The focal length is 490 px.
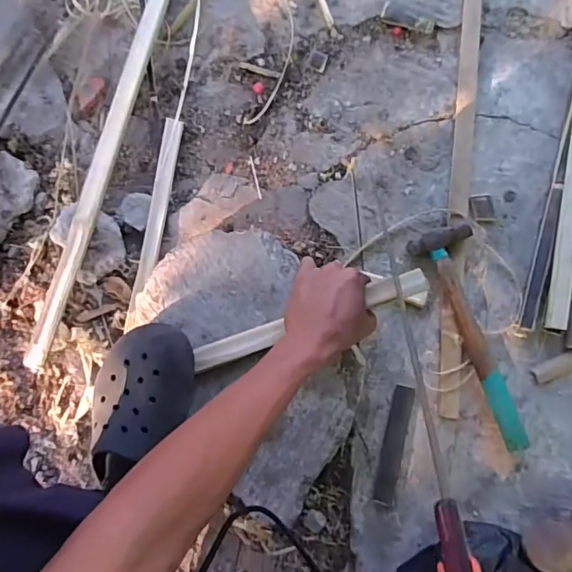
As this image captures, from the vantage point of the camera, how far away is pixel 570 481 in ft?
1.933

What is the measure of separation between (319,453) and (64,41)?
70.8 cm

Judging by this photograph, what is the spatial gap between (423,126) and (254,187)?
0.804 feet

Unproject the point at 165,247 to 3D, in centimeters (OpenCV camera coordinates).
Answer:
(-17.1, -5.5, 69.6)

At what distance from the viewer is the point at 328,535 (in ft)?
2.065

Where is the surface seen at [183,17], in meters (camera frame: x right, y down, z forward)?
(-0.154, -0.404, 0.738)

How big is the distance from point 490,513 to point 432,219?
14.69 inches

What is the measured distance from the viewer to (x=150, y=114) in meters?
0.725

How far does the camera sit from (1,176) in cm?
71.8

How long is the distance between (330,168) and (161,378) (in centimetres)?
35.8

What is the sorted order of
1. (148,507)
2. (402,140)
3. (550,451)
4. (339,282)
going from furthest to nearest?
(402,140), (550,451), (339,282), (148,507)

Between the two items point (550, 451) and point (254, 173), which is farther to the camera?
point (254, 173)

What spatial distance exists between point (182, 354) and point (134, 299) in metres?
0.129

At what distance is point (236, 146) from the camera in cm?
71.3

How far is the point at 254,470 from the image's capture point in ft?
1.998

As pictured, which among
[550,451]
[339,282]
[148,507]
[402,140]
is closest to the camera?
[148,507]

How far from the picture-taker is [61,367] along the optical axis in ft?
2.321

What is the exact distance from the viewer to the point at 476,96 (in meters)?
0.657

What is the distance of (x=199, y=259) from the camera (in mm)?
638

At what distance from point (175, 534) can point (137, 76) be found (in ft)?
2.002

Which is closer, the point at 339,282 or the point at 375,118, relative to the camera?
the point at 339,282

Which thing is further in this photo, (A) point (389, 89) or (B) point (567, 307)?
(A) point (389, 89)

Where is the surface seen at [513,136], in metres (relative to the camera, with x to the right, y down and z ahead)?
(0.303, -0.200, 0.655)
